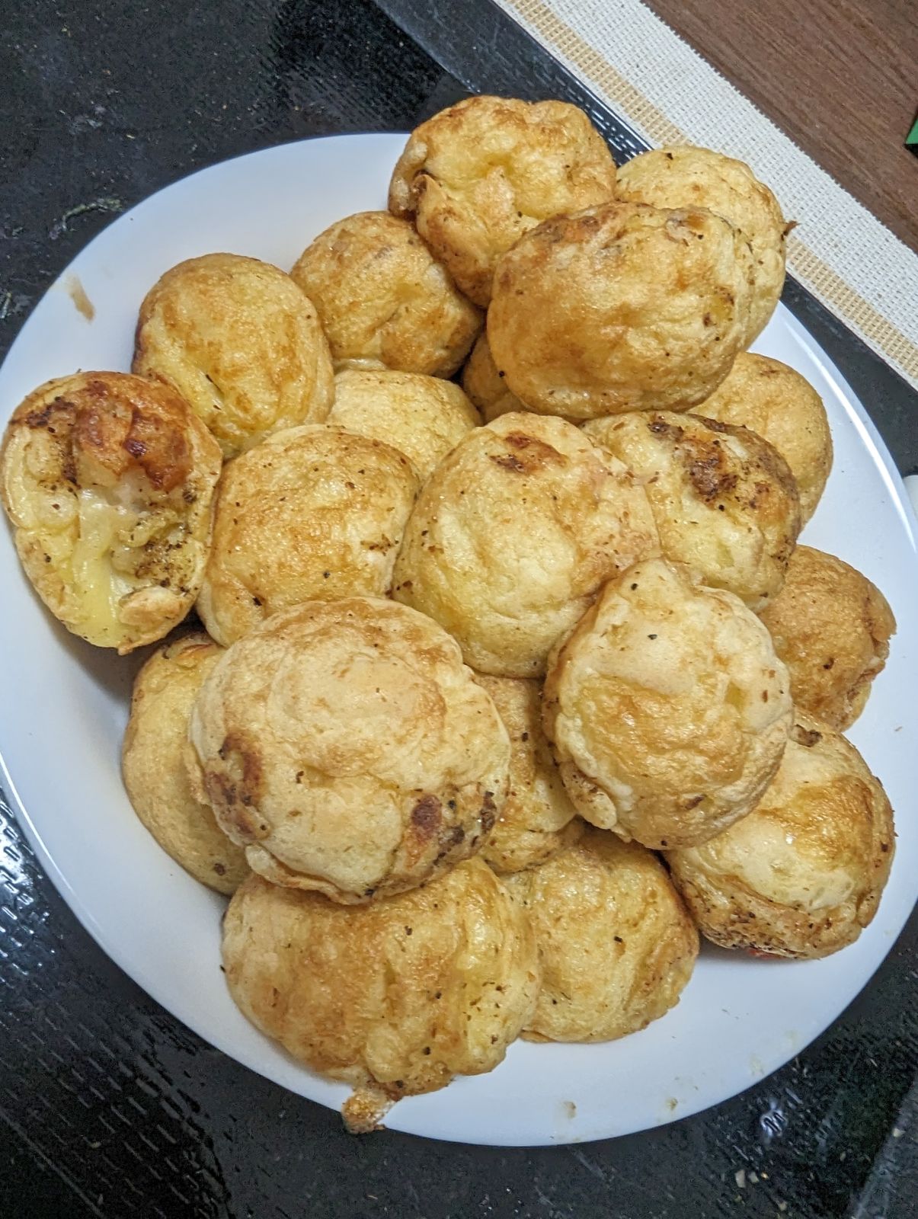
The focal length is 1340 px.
the baked cheese puff at (350, 749) - width: 65 mm
distance camera to the baked cheese puff at (350, 749): 267 mm
